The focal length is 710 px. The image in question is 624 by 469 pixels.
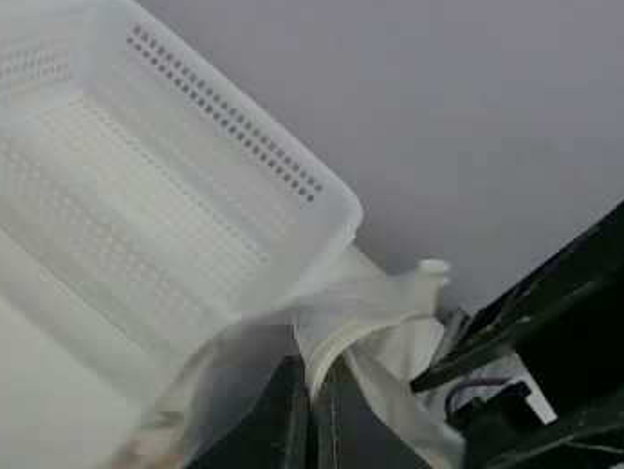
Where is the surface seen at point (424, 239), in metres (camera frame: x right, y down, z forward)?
(0.136, 0.006, 0.856)

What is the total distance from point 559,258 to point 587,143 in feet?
1.714

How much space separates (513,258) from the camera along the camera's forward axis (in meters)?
0.821

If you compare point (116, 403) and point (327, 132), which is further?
point (327, 132)

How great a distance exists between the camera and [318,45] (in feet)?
2.688

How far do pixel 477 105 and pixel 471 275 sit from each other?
8.01 inches

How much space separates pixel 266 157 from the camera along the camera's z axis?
0.720m

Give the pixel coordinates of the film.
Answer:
(357, 340)

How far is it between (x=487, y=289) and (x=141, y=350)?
453 mm

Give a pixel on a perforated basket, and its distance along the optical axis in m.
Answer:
[137, 156], 0.726 m

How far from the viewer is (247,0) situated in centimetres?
83.1

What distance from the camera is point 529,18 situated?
28.46 inches

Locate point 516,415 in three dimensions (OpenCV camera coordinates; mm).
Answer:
(76, 67, 258)

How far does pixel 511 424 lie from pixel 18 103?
57.0cm

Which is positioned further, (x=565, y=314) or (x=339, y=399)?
(x=565, y=314)

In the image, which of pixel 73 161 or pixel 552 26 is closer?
pixel 73 161

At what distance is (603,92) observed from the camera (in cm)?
72.1

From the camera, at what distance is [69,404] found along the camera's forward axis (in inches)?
19.38

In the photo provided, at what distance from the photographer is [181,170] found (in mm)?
741
